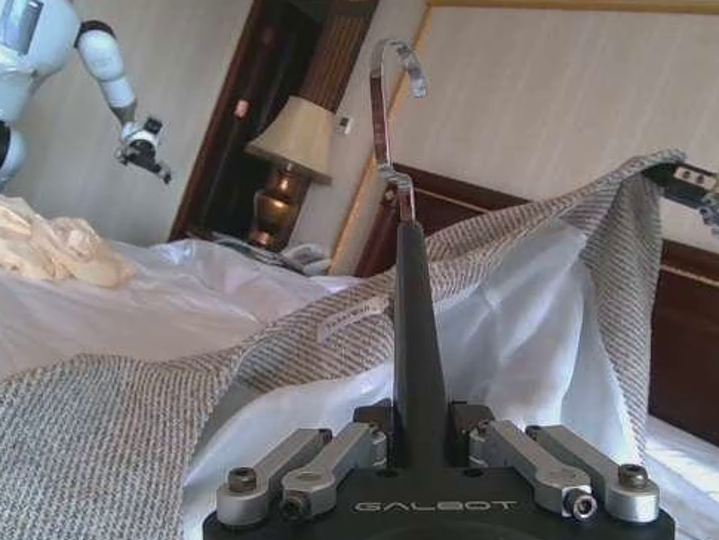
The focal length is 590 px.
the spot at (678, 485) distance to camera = 3 feet
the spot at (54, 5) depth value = 5 feet
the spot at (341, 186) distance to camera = 10 feet
